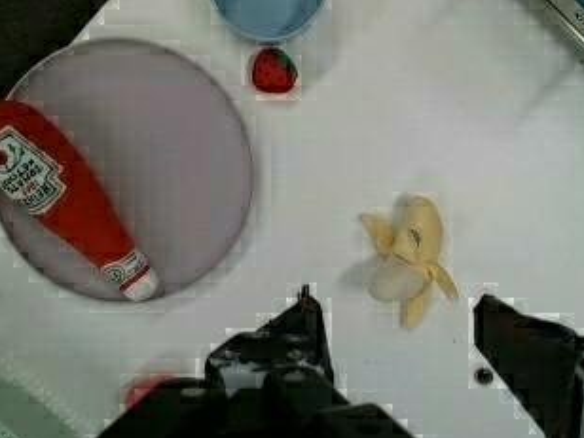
The segment joining the banana located at x=406, y=256 and the spot at x=275, y=16 has a length of 263 mm.
Seen from the camera, the banana located at x=406, y=256 lies at a depth of 565 mm.
In camera coordinates, the spot at x=114, y=385 has a depth of 572 mm.
The spot at x=548, y=131 appears at a camera distance of 580 mm.
The segment joining the spot at x=478, y=146 and the spot at x=194, y=217 has a length of 288 mm.
The spot at x=84, y=67 sits 568 mm from the camera.
The photo places the spot at x=478, y=146 at a depth of 579 mm.
